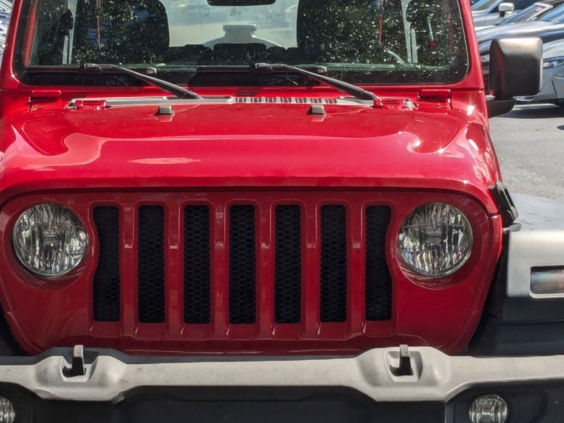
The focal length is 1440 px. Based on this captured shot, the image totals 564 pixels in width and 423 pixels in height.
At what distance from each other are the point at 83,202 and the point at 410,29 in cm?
168

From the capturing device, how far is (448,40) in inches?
194

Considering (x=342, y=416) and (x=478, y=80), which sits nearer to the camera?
(x=342, y=416)

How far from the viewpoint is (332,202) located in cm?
371

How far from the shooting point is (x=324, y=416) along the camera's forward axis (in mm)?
3476

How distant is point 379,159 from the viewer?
377 cm

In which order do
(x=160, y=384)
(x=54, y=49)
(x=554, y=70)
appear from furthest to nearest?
(x=554, y=70) > (x=54, y=49) > (x=160, y=384)

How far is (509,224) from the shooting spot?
3.87m

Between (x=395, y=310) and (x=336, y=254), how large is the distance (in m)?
0.21

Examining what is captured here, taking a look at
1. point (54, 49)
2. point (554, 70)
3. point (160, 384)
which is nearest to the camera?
point (160, 384)

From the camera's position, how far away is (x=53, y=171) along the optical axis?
371 centimetres

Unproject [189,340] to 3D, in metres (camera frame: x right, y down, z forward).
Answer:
(-0.24, 0.34, 3.74)

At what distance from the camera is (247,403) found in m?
3.47

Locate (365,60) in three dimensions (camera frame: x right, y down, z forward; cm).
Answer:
(28, -51, 489)

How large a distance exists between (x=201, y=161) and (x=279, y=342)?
511mm

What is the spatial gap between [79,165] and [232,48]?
1247mm

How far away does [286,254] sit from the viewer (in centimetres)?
375

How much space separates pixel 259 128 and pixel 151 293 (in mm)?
601

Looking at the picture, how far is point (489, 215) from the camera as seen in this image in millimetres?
3776

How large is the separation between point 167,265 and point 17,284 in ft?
1.30

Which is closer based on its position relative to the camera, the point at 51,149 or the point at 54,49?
the point at 51,149

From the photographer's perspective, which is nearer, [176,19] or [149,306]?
[149,306]

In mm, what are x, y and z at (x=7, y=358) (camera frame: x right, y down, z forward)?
(-705, 376, 3685)
